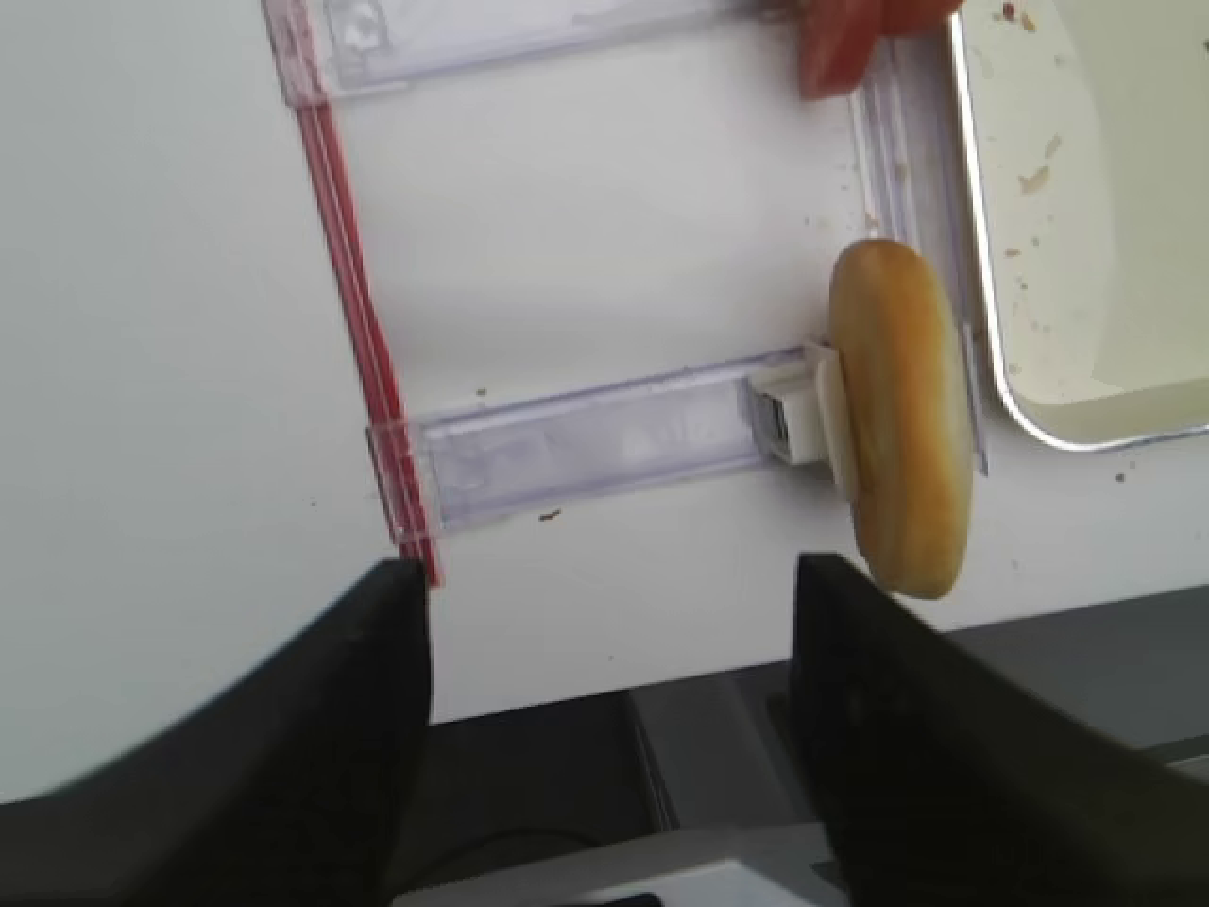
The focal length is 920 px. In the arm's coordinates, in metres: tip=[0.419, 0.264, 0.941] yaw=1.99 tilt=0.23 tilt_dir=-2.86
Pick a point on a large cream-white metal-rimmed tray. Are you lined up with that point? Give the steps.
Large cream-white metal-rimmed tray: pixel (1081, 93)
Going straight down, the gripper lands at: (587, 418)
Error right in the picture ≈ 0.150 m
Error up in the picture ≈ 0.098 m
Picture right, in the arm's axes = (cos(yaw), sin(yaw)) = (cos(1.99), sin(1.99)) = (-0.407, 0.913)
Picture up, in the arm's axes = (-sin(yaw), cos(yaw)) = (-0.913, -0.407)
Move = error right · picture right + error up · picture up = 0.150 · (-0.407, 0.913) + 0.098 · (-0.913, -0.407) = (-0.151, 0.097) m
New position = tip + move = (0.419, 0.264) + (-0.151, 0.097) = (0.268, 0.361) m
Distance to move = √((-0.151)² + 0.097²) = 0.179 m
Lined up (within 0.02 m)? 0.179 ≥ 0.02, so no
